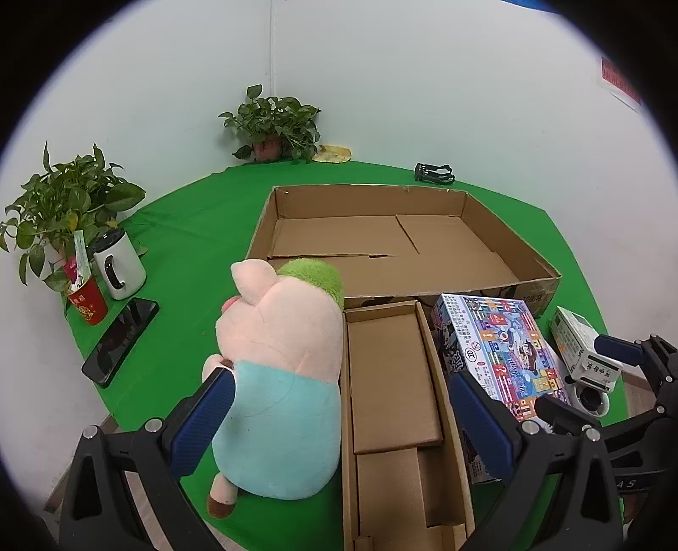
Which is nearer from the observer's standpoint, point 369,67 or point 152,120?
point 152,120

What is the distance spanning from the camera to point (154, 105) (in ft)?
2.015

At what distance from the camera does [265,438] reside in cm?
12.3

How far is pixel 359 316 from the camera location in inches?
9.47

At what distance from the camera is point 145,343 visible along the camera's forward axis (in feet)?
0.876

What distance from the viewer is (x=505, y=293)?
0.861 feet

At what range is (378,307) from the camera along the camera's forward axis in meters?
0.242

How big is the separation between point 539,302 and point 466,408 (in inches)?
11.53

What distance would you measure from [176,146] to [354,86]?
83.8 centimetres

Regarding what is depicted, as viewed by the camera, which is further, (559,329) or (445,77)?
(445,77)

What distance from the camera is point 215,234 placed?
18.44 inches

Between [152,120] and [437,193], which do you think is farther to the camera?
[152,120]

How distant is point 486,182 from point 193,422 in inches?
48.39

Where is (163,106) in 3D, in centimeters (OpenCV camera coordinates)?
(-69.3, -72.4, 64.8)

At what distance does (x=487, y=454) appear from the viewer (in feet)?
0.215

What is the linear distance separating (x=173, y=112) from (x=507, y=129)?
1.357m

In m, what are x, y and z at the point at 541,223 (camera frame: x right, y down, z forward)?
(0.575, -0.195, 0.568)

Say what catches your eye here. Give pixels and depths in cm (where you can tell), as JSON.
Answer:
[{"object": "black clip", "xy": [434, 172]}, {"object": "phone", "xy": [120, 339], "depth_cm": 25.7}, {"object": "narrow empty cardboard box", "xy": [393, 402]}, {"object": "white mug", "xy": [120, 263], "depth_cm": 31.6}, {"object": "red cup", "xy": [88, 301]}, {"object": "pink plush pig", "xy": [279, 373]}]
